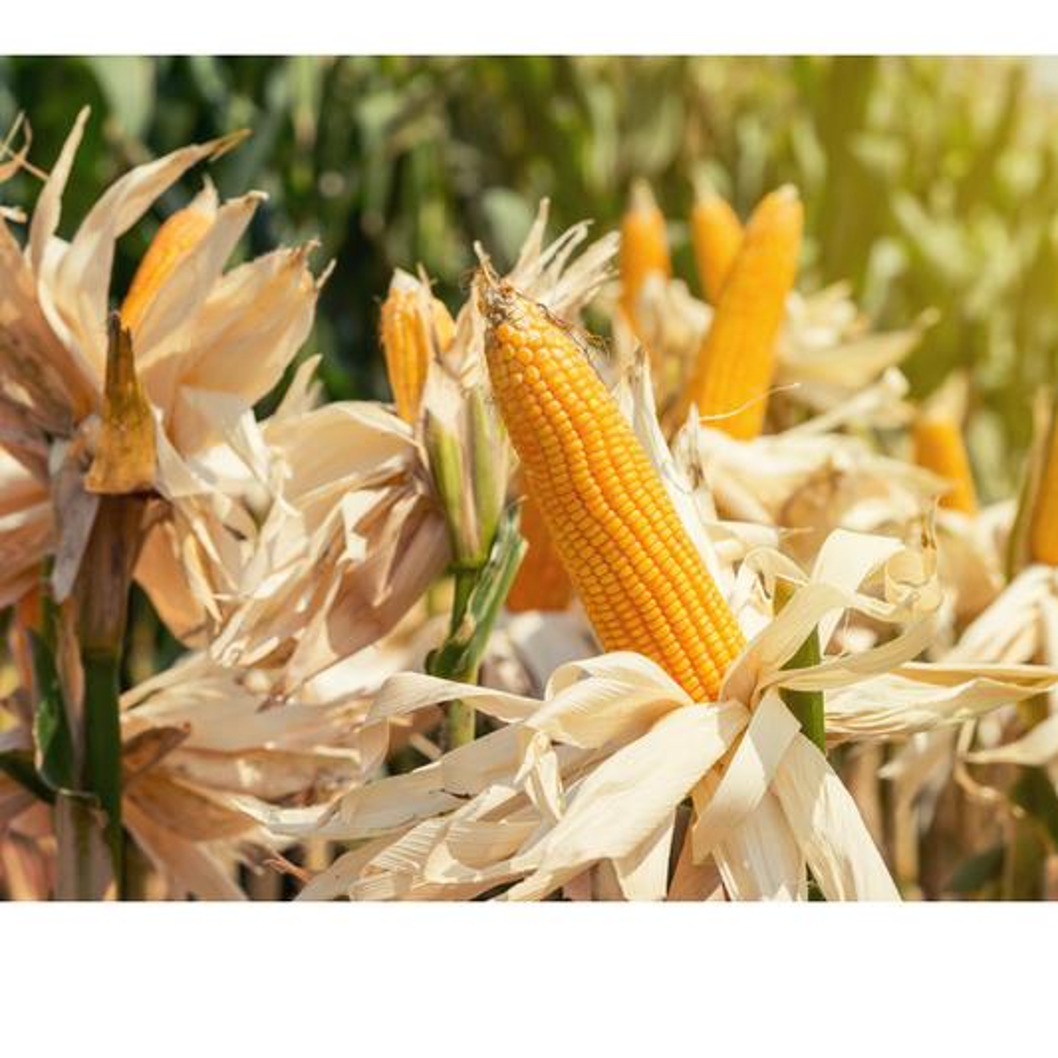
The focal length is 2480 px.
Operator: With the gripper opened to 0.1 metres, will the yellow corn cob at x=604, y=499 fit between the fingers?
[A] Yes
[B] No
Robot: A
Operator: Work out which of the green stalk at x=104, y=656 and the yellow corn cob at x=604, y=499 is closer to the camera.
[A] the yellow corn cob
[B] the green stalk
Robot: A
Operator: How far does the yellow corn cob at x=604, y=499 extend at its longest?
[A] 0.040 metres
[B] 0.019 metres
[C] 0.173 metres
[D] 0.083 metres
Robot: C
